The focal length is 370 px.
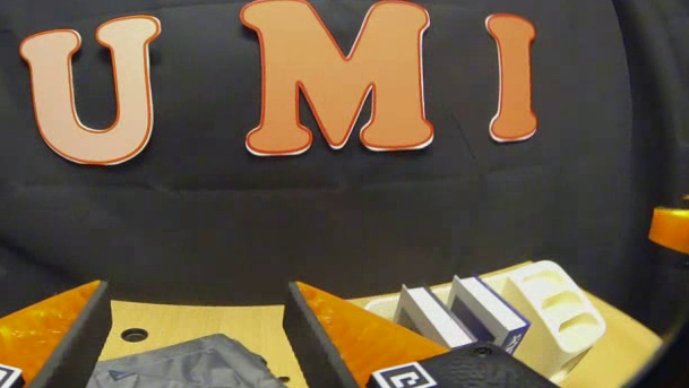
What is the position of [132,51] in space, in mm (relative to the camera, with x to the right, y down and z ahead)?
(-377, -300, 532)

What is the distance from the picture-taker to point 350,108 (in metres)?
0.674

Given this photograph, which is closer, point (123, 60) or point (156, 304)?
point (123, 60)

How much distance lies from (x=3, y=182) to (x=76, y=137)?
24.6 cm

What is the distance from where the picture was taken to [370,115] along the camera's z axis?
0.693m

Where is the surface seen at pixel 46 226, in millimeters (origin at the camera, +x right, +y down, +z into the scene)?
(-639, 115, 602)

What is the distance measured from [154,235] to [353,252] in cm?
43.7

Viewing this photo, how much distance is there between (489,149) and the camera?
809mm

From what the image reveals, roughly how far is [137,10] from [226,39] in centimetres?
19.1

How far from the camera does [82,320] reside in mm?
87

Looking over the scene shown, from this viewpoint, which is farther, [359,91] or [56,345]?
[359,91]

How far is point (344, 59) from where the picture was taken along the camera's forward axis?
0.637 metres

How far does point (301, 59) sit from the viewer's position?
24.27 inches

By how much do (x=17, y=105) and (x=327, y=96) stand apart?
0.661 m

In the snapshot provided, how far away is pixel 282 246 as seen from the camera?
75.9cm

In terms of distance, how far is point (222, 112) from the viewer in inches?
24.50

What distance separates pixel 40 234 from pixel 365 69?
82.2 cm

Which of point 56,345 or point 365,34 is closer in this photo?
point 56,345

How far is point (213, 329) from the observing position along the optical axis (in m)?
0.698

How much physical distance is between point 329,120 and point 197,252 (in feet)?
1.357

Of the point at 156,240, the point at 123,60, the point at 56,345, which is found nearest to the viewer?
the point at 56,345

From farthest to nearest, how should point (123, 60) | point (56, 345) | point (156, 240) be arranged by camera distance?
1. point (156, 240)
2. point (123, 60)
3. point (56, 345)

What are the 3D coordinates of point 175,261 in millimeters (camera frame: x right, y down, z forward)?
(-350, 178, 713)
